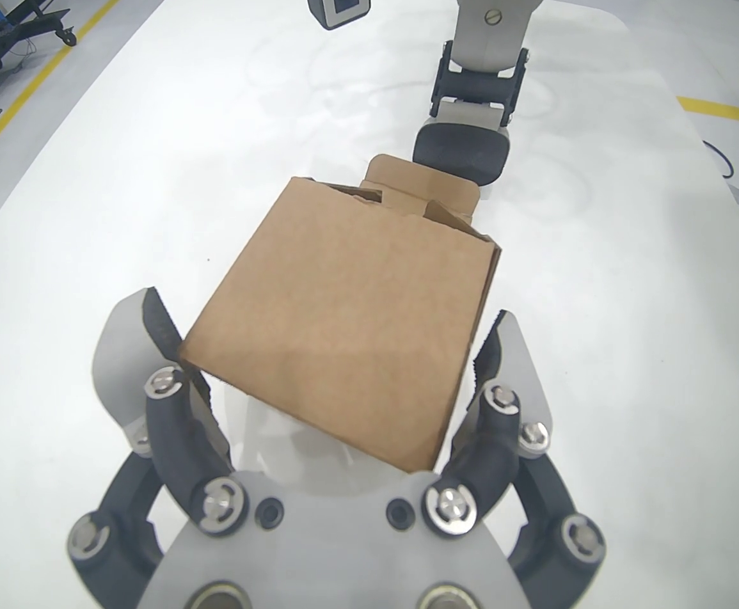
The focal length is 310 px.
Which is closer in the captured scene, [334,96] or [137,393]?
[137,393]

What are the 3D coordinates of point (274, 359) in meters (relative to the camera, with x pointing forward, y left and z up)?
(0.093, 0.029, -0.017)

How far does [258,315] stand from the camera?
98 millimetres

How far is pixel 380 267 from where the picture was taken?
0.359 ft

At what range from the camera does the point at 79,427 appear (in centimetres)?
14.5

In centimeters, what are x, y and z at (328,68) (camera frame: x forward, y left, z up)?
(28.1, 3.8, 22.7)

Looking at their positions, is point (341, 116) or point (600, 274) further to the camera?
point (341, 116)

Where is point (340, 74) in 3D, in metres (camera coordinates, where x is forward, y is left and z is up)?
(0.278, 0.026, 0.218)

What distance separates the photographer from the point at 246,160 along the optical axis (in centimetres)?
22.9

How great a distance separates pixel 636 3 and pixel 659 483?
280.5 cm

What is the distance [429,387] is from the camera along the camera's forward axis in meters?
0.09

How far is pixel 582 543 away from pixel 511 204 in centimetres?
21.1

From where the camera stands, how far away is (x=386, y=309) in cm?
10.3

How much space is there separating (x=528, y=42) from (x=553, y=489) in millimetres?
427

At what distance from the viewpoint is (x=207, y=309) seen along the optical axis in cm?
9.7

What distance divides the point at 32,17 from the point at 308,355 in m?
3.37

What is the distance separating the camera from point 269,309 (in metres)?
0.10

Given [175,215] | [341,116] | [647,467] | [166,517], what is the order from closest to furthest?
[166,517]
[647,467]
[175,215]
[341,116]

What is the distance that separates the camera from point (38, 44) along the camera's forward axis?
1457 mm

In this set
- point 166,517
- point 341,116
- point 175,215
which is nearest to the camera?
point 166,517

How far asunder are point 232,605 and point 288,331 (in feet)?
0.22

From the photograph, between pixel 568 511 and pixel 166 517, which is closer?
pixel 568 511

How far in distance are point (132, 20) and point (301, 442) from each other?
8.583 ft
